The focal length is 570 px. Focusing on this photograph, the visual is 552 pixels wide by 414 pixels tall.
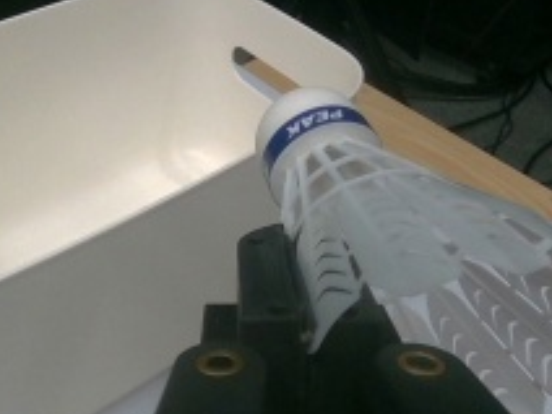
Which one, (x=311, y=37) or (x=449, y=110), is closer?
(x=311, y=37)

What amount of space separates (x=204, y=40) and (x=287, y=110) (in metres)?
0.26

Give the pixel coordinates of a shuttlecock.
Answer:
(407, 212)

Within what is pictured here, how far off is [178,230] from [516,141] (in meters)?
1.47

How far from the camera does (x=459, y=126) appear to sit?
158.7 cm

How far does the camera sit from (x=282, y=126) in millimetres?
159

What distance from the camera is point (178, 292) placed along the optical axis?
276 millimetres

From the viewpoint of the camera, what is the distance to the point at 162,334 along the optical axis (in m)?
0.29

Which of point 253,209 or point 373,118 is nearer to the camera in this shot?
point 253,209

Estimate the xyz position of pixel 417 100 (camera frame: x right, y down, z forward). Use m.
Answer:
(0.398, -0.299, 1.663)

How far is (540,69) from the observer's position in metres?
1.75

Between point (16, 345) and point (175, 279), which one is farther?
point (175, 279)

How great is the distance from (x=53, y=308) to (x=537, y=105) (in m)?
1.68

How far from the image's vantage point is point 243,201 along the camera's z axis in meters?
0.27

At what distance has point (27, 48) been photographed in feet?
1.12

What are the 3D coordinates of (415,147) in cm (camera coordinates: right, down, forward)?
(12.3, -5.3, 52.2)

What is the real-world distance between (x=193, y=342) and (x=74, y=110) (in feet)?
0.60

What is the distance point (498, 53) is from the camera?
1.56 m
